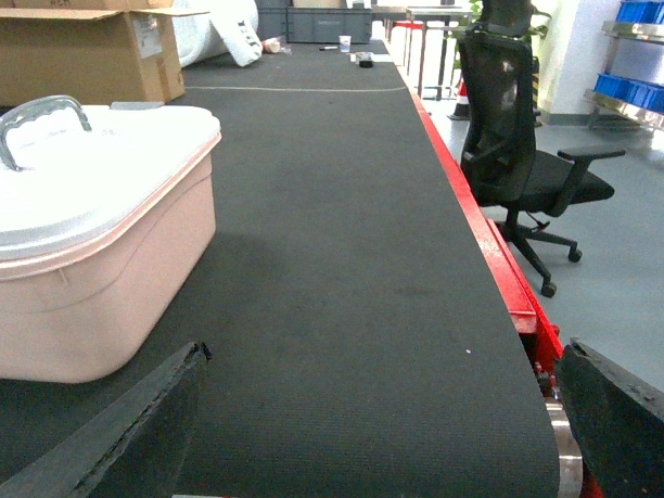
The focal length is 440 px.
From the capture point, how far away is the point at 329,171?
81.1 cm

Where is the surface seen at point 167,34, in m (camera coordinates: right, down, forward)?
(-0.477, -0.624, 1.277)

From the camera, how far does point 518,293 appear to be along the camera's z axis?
0.480 m

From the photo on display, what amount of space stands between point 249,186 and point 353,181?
0.595ft

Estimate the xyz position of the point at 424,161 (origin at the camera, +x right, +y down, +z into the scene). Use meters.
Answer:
(0.184, -0.174, 0.865)

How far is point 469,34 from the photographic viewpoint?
1.545m

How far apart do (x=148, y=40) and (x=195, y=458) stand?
1.179 metres

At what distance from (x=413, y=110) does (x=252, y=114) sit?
1.471 ft

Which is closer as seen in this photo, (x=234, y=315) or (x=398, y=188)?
(x=234, y=315)

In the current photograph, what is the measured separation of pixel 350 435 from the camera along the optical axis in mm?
337

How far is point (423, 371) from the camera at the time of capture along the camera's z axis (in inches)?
15.00

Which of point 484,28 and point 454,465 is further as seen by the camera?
point 484,28

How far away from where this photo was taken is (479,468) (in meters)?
0.321

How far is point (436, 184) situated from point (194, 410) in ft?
2.325

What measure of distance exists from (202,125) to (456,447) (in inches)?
15.78

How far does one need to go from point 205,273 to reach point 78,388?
182 millimetres

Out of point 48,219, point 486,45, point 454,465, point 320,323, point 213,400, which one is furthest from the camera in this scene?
point 486,45

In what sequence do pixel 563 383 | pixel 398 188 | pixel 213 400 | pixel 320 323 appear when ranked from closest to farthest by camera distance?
pixel 563 383, pixel 213 400, pixel 320 323, pixel 398 188

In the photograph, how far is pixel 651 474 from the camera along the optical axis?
7.1cm

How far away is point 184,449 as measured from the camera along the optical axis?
0.305 feet

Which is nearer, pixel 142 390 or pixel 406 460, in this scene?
pixel 142 390

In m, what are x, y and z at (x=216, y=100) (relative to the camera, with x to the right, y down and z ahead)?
(-0.352, -0.452, 1.336)

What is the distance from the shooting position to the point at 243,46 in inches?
74.27
